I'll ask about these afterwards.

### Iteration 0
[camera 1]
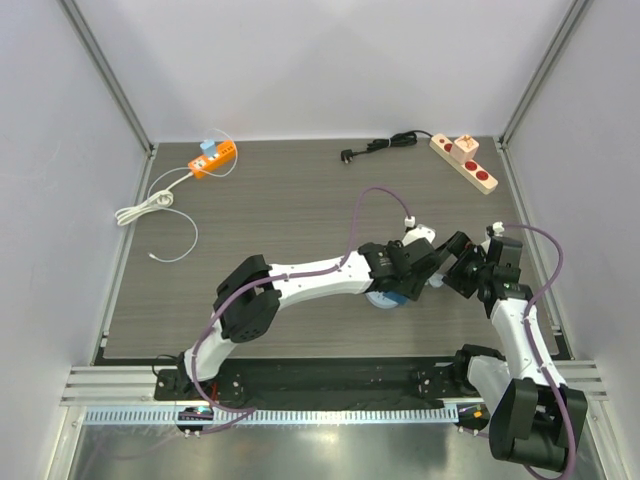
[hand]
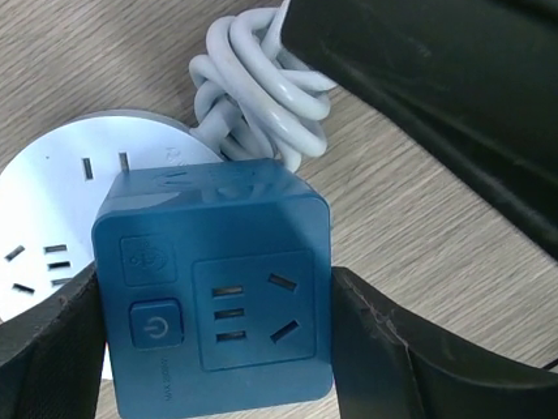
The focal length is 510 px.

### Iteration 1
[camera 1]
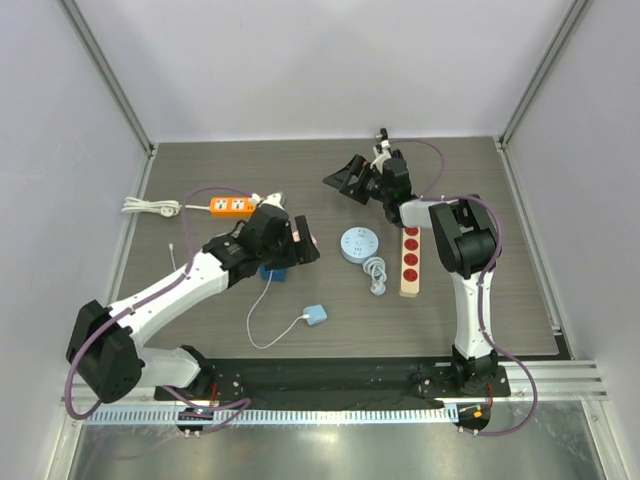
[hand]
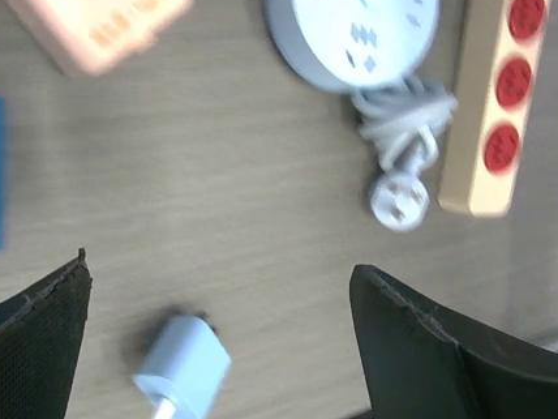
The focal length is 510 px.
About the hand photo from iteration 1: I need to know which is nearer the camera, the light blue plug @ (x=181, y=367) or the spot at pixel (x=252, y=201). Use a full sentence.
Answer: Comparing the light blue plug @ (x=181, y=367) with the spot at pixel (x=252, y=201), the nearer to the camera is the light blue plug @ (x=181, y=367).
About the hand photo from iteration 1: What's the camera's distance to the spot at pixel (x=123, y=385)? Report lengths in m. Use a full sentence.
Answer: The estimated depth of the spot at pixel (x=123, y=385) from the camera is 0.285 m.
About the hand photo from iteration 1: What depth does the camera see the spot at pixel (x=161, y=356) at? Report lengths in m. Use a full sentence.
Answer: The estimated depth of the spot at pixel (x=161, y=356) from the camera is 0.263 m.
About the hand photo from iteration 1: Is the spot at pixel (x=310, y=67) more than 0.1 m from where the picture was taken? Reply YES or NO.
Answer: YES.
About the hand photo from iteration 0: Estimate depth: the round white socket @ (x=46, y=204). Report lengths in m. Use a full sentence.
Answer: Along the camera's viewing axis, the round white socket @ (x=46, y=204) is 0.171 m out.
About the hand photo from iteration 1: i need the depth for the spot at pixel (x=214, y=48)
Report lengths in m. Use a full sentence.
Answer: Relative to the camera, the spot at pixel (x=214, y=48) sits at a depth of 0.275 m.
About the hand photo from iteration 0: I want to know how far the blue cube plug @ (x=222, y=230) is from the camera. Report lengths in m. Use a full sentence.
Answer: The photo places the blue cube plug @ (x=222, y=230) at a depth of 0.124 m.
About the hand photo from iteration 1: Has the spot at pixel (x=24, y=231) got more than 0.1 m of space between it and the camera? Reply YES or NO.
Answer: YES.
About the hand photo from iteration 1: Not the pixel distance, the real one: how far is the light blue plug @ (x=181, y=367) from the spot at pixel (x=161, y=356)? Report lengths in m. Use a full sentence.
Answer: Going straight from the light blue plug @ (x=181, y=367) to the spot at pixel (x=161, y=356) covers 0.013 m.
